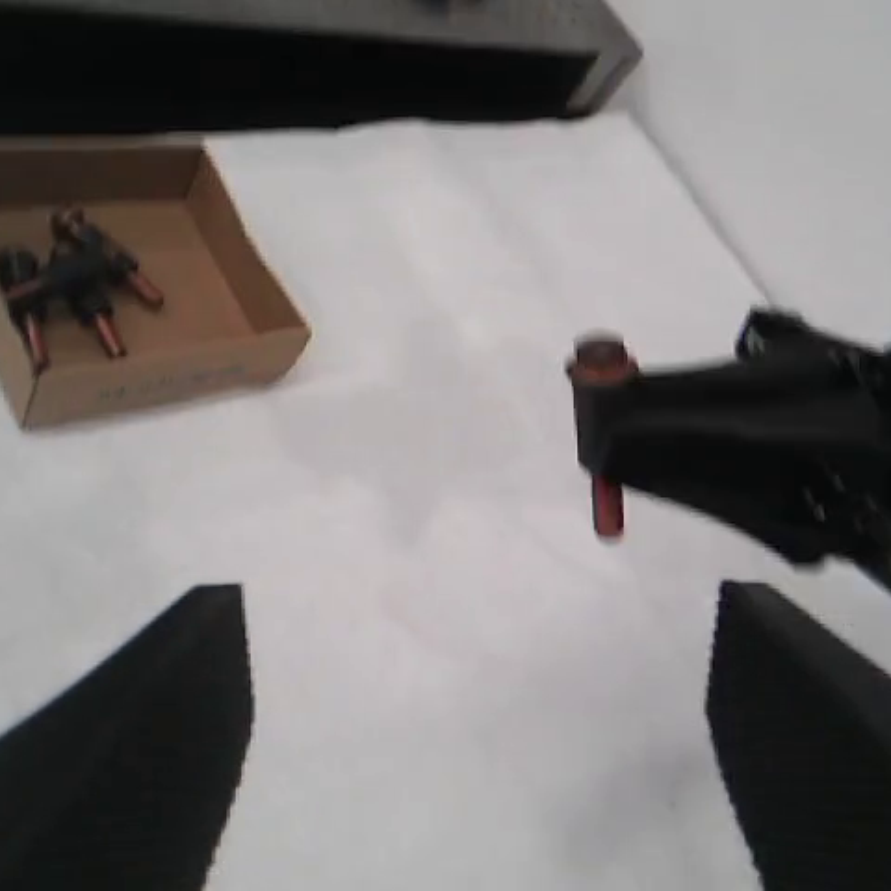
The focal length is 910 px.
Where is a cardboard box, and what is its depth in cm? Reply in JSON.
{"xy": [251, 316], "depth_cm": 54.3}
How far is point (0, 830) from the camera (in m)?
0.064
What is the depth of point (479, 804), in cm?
46.5
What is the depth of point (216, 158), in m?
0.605
